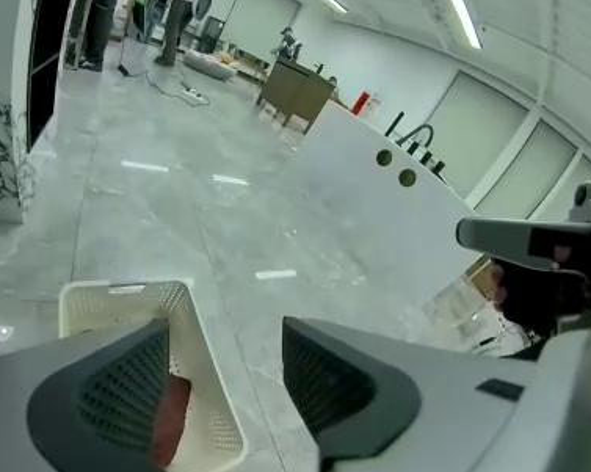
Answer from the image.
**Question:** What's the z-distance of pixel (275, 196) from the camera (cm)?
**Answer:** Around 130.0 centimeters

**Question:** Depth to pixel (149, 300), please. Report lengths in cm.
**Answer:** Around 40.8 centimeters

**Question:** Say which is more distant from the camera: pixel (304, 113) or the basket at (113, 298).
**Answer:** Pixel (304, 113)

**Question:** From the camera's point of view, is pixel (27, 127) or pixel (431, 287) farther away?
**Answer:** Pixel (431, 287)

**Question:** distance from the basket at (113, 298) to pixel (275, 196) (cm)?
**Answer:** Around 102.9 centimeters

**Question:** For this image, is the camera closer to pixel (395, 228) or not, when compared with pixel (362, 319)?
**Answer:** No

